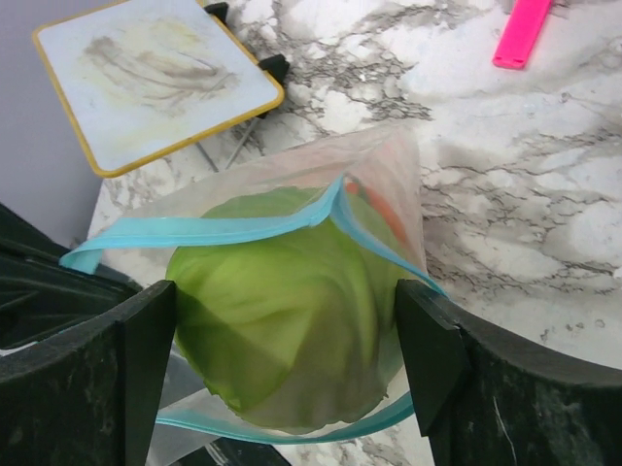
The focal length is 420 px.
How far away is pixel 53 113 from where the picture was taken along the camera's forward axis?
0.678 m

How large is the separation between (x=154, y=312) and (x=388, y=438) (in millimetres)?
322

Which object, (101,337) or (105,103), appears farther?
(105,103)

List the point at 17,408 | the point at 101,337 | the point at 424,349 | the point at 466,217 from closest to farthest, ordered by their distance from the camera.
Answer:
the point at 17,408 < the point at 101,337 < the point at 424,349 < the point at 466,217

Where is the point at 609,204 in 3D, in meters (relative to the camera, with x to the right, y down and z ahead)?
(0.207, -0.020, 0.290)

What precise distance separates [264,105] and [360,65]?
0.347 ft

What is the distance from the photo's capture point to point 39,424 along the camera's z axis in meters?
0.068

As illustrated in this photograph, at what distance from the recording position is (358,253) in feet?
0.436

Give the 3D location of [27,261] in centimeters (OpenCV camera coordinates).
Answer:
(-11.0, 1.1, 16.1)

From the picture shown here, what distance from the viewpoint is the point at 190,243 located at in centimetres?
13.4

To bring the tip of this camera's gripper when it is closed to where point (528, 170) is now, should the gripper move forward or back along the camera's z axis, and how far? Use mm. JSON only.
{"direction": "forward", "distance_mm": 175}

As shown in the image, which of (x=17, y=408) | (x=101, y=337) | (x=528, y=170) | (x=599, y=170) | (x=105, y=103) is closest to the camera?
(x=17, y=408)

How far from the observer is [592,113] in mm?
301

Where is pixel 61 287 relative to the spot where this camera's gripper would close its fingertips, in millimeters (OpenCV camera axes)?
(-88, 2, 11)

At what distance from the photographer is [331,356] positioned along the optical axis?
0.126 metres

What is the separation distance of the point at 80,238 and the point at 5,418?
830mm

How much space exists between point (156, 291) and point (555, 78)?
1.077 ft

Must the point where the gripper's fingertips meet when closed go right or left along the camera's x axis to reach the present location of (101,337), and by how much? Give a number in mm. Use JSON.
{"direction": "left", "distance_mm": 38}

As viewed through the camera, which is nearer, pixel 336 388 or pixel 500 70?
pixel 336 388

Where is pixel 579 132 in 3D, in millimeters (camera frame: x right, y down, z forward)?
(195, -73, 305)

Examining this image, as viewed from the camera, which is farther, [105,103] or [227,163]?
[227,163]

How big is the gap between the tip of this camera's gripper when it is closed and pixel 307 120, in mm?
344

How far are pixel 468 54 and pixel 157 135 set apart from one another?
0.986 ft

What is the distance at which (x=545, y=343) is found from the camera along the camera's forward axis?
12.10 inches

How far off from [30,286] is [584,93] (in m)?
0.361

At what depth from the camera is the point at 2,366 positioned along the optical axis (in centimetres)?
7.5

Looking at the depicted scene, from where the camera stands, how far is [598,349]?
0.944 feet
